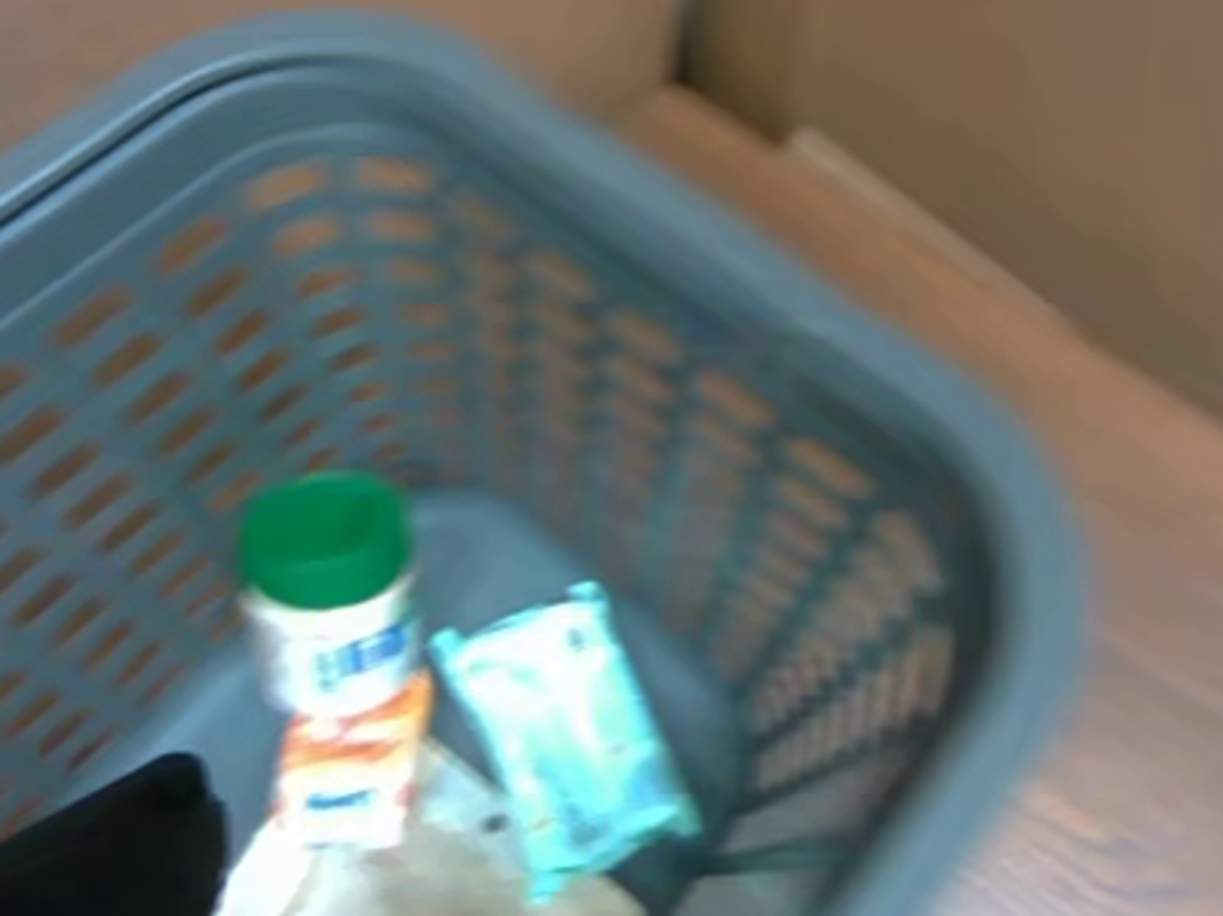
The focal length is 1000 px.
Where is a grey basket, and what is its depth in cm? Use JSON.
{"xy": [317, 261], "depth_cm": 35.9}
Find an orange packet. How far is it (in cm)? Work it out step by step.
Position in the image: (350, 755)
Edge pixels: (283, 745), (416, 767)
Span in pixels = sqrt((416 - 283)**2 + (767 - 745)**2) = 135 px
Real span ~ 5.8 cm
Distance = focal length * real span / span in pixels = 1000 * 5.8 / 135 = 43.0 cm
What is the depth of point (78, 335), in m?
0.301
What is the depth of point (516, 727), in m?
0.433
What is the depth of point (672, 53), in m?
0.739
